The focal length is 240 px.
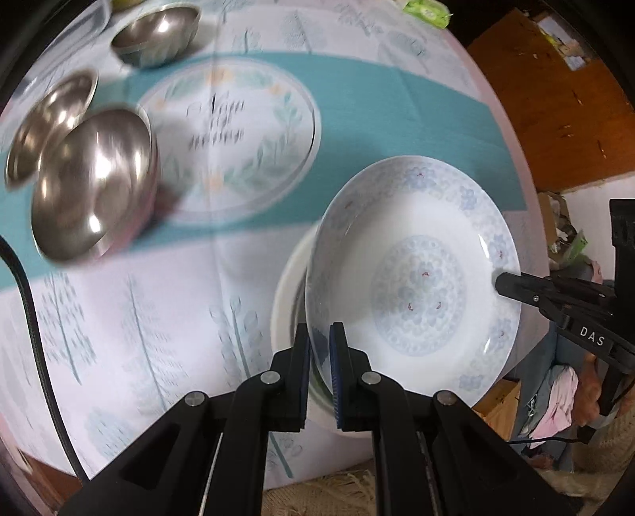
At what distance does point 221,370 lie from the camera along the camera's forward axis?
0.176 m

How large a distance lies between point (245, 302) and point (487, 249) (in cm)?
20.2

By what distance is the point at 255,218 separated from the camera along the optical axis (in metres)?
0.192

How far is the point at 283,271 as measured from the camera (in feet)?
0.641

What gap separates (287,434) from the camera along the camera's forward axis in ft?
0.612

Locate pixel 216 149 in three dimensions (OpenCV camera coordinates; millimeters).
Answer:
(-88, -106, 185)

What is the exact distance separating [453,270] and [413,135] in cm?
18.1

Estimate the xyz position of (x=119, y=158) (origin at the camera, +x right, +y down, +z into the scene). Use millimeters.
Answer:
(-156, -87, 131)

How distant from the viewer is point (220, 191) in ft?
0.606

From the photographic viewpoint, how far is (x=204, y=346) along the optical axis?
17.4 centimetres

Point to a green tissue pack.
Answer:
(427, 11)

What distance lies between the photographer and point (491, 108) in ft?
1.072

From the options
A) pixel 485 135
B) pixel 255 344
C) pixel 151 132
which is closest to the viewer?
pixel 151 132

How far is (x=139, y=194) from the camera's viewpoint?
110mm

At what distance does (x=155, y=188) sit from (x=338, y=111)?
195 mm

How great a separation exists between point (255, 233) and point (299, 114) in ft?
0.429

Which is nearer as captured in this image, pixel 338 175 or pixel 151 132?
pixel 151 132

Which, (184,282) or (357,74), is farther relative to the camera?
(357,74)
